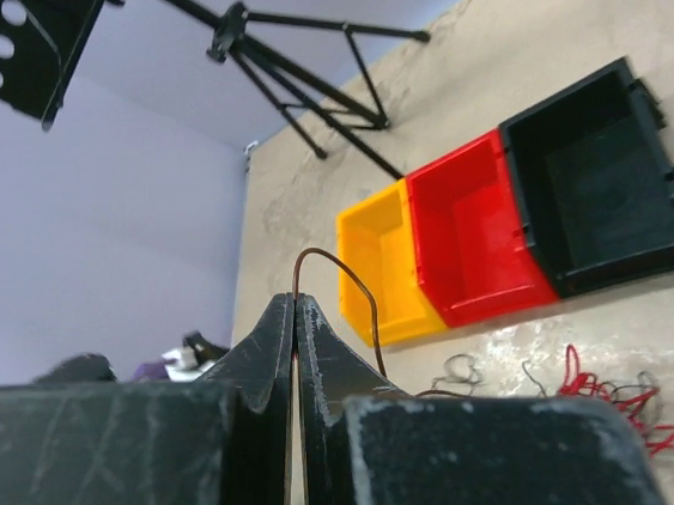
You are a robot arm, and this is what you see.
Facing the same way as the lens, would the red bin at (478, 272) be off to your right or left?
right
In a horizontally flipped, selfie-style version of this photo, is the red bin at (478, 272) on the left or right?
left
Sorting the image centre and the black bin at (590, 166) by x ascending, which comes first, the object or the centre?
the centre
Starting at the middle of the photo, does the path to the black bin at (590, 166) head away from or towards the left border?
away from
